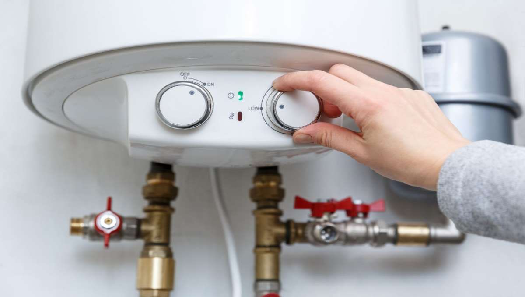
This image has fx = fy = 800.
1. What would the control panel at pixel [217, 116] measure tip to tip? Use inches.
about 9.2 inches
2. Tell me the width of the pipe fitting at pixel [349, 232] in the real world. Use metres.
about 0.027 metres
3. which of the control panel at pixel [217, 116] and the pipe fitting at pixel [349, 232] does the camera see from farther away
the pipe fitting
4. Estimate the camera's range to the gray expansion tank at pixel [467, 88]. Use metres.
about 0.885 metres
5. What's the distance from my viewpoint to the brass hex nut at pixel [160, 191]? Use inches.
about 34.2 inches
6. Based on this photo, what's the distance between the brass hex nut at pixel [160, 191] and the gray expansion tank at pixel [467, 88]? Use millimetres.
about 356 millimetres
